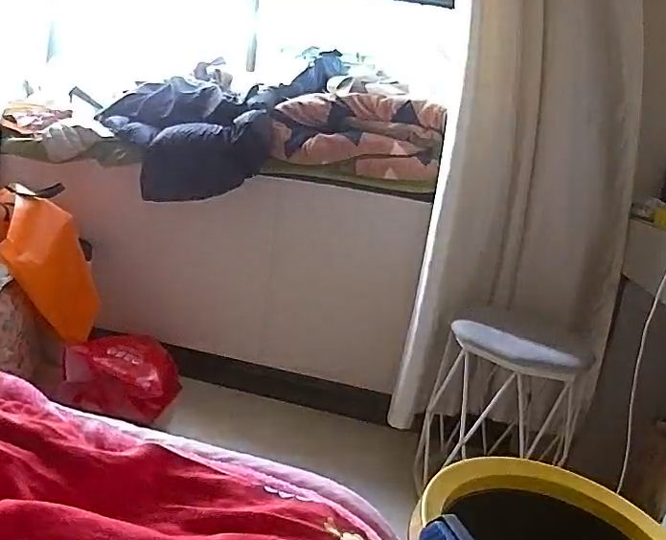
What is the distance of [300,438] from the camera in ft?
4.985

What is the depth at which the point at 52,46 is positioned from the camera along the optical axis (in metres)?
2.151

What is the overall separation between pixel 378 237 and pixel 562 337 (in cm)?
54.8

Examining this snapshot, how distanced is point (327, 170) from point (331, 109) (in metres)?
0.169

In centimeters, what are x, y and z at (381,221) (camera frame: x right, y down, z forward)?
(13.2, -12.9, 156.6)

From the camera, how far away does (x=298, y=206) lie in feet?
5.238

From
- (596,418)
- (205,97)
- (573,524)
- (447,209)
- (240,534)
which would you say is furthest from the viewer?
(205,97)

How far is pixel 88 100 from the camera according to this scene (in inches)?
78.21

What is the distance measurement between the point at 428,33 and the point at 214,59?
0.817m

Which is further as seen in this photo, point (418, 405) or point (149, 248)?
point (149, 248)

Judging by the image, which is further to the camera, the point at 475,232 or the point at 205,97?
the point at 205,97

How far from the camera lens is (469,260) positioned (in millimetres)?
1387

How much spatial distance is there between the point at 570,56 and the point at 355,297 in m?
0.873

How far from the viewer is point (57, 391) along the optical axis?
4.795 ft

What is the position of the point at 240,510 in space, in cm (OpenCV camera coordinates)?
(-6.1, 16.8, 38.6)

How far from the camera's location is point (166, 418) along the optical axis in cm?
150.1

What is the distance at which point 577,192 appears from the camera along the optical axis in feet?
4.520
